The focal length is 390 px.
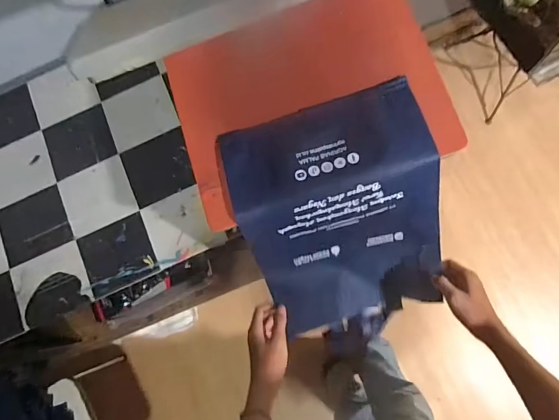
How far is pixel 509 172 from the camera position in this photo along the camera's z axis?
146.8cm

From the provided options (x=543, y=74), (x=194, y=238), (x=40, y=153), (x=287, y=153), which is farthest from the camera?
(x=543, y=74)

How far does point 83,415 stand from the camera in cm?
106.2

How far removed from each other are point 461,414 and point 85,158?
1429mm

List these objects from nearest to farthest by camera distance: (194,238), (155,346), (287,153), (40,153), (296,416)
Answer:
(287,153)
(194,238)
(40,153)
(296,416)
(155,346)

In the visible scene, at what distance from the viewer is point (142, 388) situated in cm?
144.8

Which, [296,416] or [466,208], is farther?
[466,208]

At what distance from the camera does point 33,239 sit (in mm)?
765

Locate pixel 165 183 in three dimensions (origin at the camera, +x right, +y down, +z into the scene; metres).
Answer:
(-0.231, -0.054, 0.784)

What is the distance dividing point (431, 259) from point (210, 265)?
692 millimetres

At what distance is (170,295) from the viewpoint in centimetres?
114.4

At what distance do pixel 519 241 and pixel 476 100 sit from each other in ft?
1.89

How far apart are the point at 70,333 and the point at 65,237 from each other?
563 millimetres

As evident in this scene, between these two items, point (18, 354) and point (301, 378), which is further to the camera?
point (301, 378)

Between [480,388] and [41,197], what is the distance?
4.755 feet

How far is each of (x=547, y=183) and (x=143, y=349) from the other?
5.341 feet

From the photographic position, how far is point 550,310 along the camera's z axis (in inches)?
54.85

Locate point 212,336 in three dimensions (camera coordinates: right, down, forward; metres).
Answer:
(-0.265, 0.500, 1.530)

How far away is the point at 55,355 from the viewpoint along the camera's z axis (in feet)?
3.73

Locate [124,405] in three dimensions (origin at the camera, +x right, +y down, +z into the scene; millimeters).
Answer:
(-567, 713, 1417)

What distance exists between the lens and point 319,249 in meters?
0.65

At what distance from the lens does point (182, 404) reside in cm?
147.4

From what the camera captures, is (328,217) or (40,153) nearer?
(328,217)
